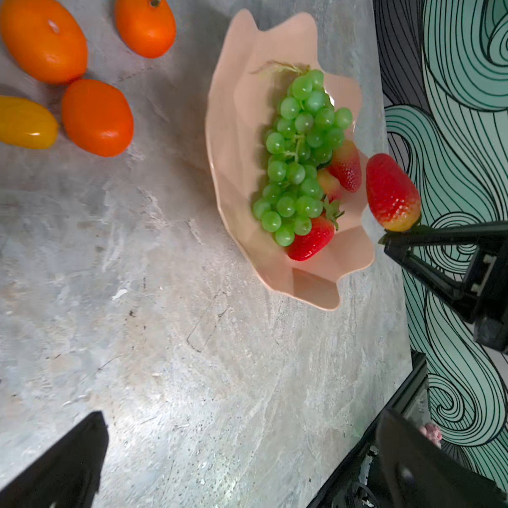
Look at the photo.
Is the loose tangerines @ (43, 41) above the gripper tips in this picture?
Yes.

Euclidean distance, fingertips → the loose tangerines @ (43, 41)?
20.6cm.

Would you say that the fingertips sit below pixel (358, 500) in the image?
No.

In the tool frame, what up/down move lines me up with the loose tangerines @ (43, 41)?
11.8cm up.

